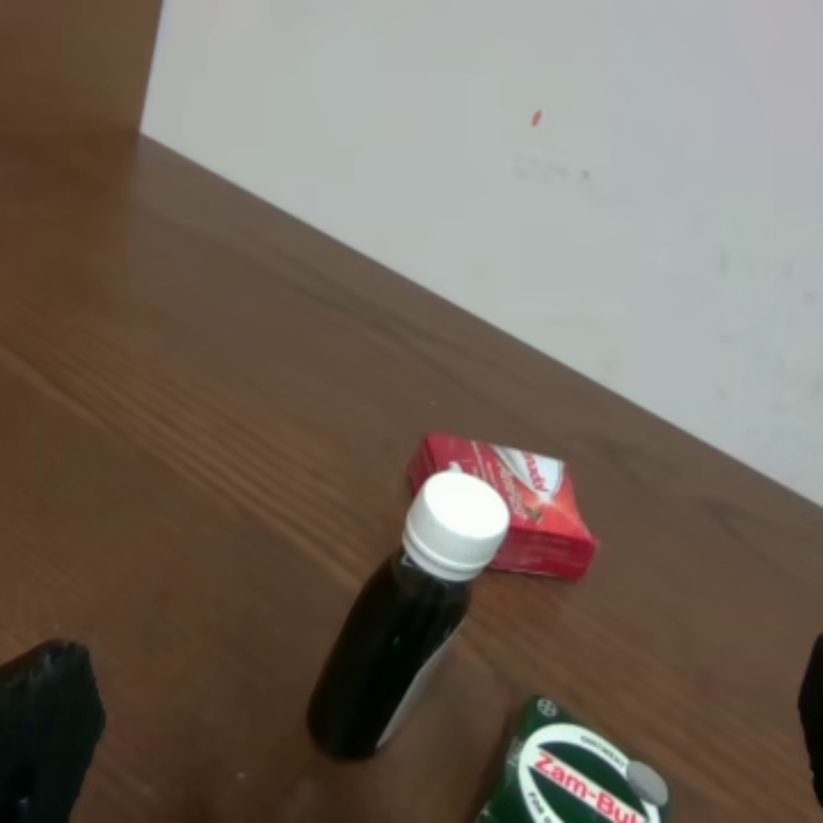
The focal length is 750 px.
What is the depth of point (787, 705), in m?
0.384
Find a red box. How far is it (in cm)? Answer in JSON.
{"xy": [552, 545], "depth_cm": 37.6}
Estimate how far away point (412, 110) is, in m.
0.614
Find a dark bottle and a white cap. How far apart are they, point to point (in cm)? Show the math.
Dark bottle: at (410, 609), depth ~ 22.9 cm
White cap: at (456, 529), depth ~ 21.7 cm
Gap in the image plane ~ 3.0 cm
Depth gap = 22.9 - 21.7 = 1.2 cm
Straight-line distance = sqrt(gap in the image plane**2 + depth gap**2) = sqrt(3.0**2 + 1.2**2) = 3.2 cm
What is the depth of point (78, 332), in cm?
41.8
